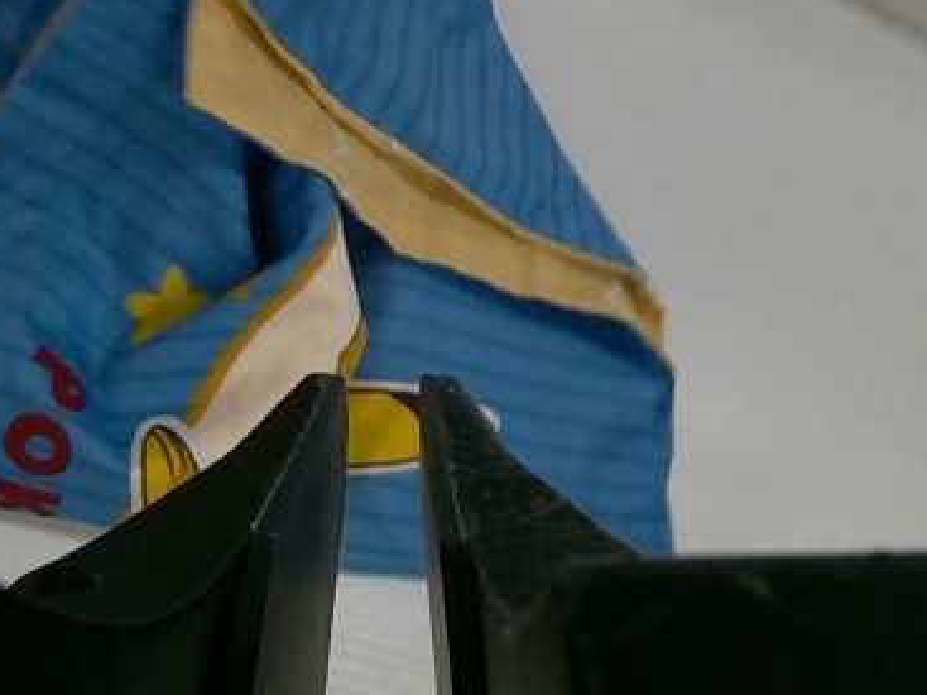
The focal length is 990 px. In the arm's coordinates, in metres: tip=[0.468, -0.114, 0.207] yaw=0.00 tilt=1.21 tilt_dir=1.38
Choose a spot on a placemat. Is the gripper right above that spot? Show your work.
Placemat: pixel (362, 120)
Going straight down, the gripper lands at: (143, 484)
Error right in the picture ~ 0.054 m
Error up in the picture ~ 0.115 m
Picture right, in the arm's axes = (cos(yaw), sin(yaw)) = (cos(0.00), sin(0.00)) = (1.000, 0.000)
Picture up, in the arm's axes = (-sin(yaw), cos(yaw)) = (0.000, 1.000)
Move = error right * picture right + error up * picture up = 0.054 * (1.000, 0.000) + 0.115 * (0.000, 1.000) = (0.054, 0.115) m
Goal = tip + move = (0.468, -0.114) + (0.054, 0.115) = (0.522, 0.001) m
Length of the move = sqrt(0.054**2 + 0.115**2) = 0.127 m
Lined up (within 0.02 m)? 0.127 >= 0.02, so no
